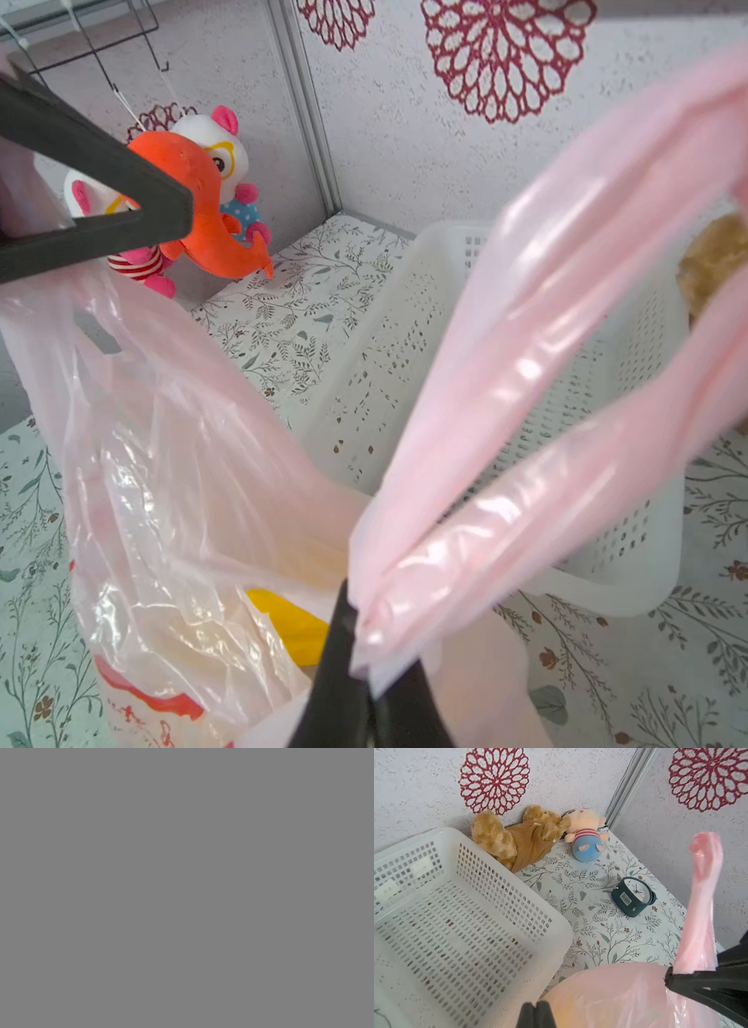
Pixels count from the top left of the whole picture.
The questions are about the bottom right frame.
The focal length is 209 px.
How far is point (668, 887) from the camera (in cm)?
70.7
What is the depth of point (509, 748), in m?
0.427
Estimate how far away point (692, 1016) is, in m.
0.166
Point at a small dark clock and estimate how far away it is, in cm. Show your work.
Location: (633, 897)
Edges: (617, 907), (647, 883)
Size in pixels = sqrt((647 - 617)**2 + (907 - 883)**2) = 38 px
Real size ~ 9.9 cm
Depth = focal length * real size / size in pixels = 209 * 9.9 / 38 = 54.4 cm
